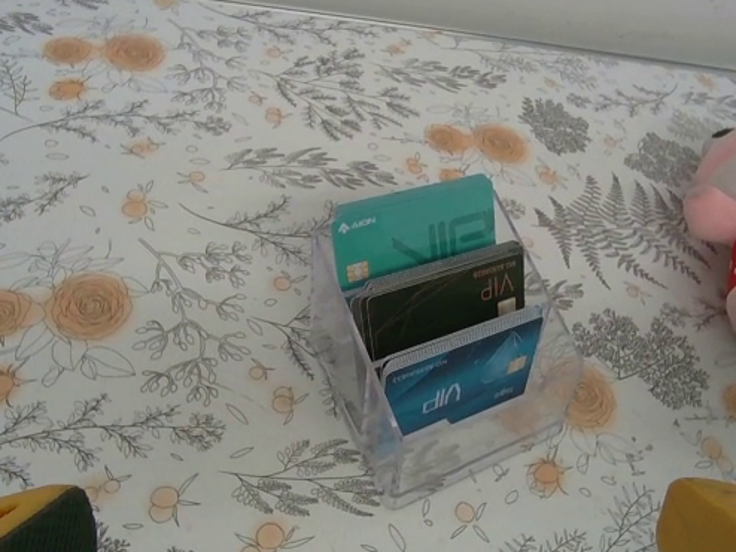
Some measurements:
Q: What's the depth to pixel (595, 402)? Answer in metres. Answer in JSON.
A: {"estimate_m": 0.321}
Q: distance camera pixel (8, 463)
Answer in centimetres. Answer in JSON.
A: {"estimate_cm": 24.2}
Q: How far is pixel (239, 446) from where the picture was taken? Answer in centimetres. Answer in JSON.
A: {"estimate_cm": 26.6}
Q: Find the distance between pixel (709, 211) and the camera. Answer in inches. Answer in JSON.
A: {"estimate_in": 14.8}
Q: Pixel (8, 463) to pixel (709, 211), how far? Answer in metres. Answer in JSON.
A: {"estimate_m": 0.413}
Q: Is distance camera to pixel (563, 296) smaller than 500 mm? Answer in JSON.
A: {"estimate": true}
